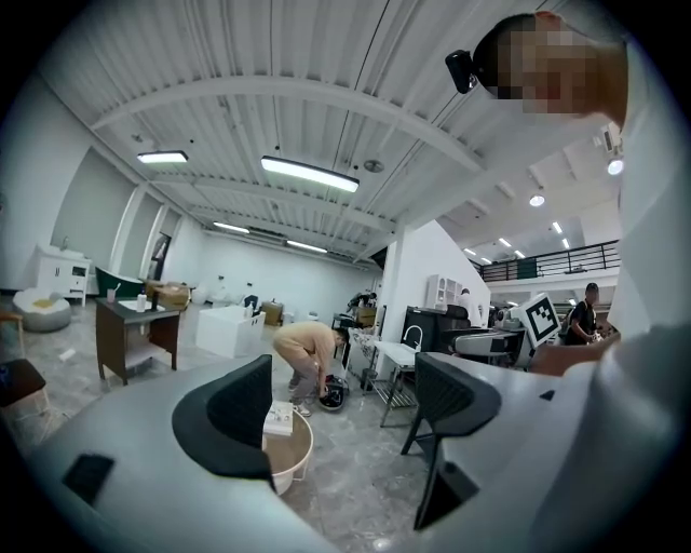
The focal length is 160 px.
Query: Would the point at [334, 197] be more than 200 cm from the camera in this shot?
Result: Yes.
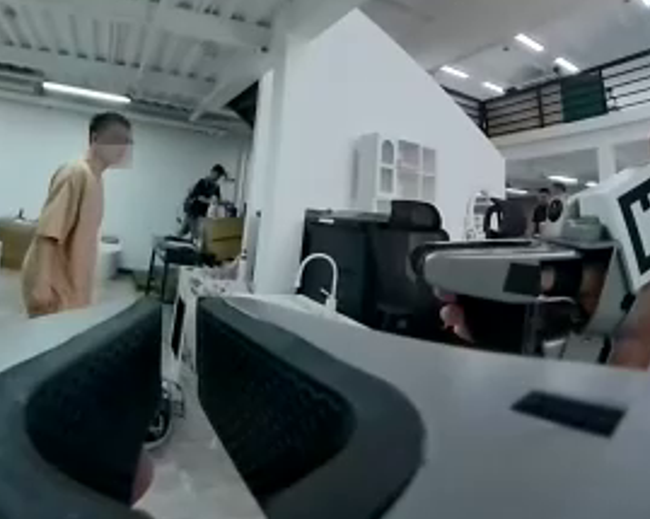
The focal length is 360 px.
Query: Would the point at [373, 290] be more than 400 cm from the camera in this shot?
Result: No.
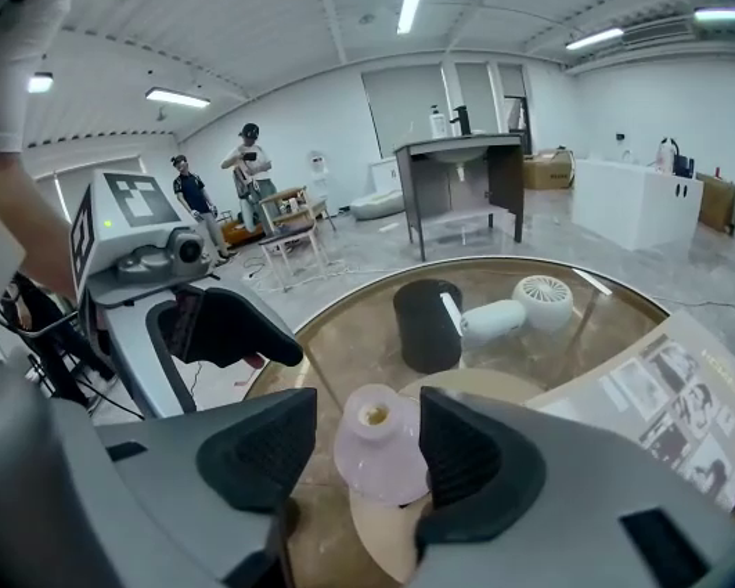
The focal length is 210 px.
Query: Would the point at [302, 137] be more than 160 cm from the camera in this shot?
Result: Yes.
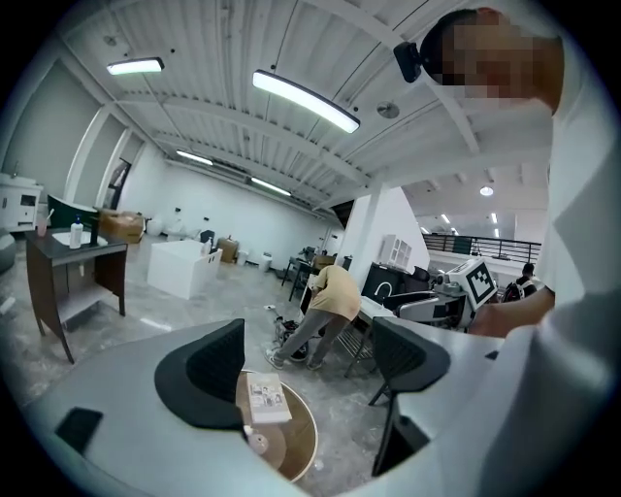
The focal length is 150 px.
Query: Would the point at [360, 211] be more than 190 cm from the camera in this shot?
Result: Yes.
